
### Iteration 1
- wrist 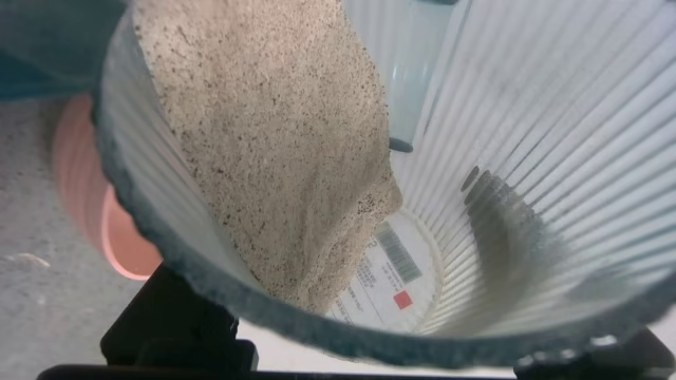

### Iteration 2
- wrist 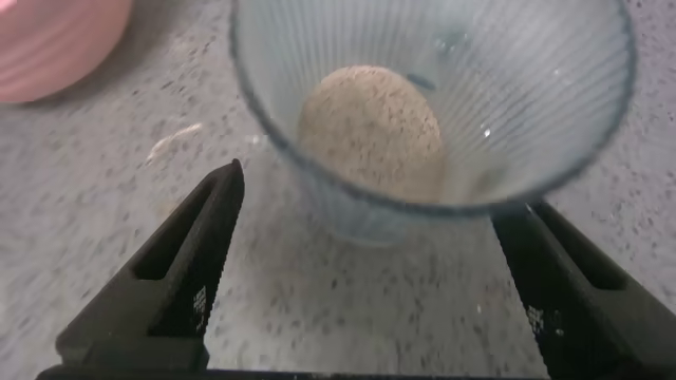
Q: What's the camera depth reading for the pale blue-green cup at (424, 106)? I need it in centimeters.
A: 17.8
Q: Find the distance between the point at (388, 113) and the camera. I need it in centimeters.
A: 17.8
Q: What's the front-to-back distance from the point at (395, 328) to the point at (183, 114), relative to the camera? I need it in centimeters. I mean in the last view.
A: 2.7
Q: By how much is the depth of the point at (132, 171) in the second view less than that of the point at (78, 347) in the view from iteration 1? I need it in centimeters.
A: 12.2
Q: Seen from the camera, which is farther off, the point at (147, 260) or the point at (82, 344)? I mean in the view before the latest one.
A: point at (82, 344)
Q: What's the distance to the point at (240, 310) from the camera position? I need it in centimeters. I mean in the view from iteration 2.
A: 15.6
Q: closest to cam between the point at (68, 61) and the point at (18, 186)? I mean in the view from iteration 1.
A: point at (68, 61)
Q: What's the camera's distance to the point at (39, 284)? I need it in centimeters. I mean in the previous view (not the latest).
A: 22.3
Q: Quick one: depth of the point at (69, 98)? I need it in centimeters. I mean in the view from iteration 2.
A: 18.3
